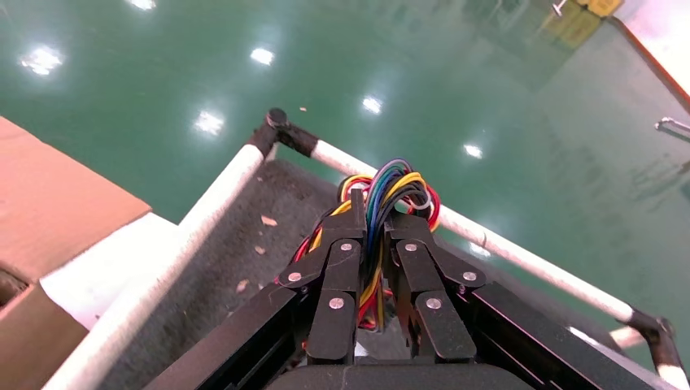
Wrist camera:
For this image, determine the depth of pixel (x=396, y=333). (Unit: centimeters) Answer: 40.9
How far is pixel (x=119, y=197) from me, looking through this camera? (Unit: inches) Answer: 15.0
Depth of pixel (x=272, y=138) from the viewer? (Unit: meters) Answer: 0.458
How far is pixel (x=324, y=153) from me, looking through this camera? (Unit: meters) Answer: 0.473
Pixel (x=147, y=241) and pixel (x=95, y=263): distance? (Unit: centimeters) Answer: 5.3
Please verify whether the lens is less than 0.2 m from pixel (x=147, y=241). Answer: No
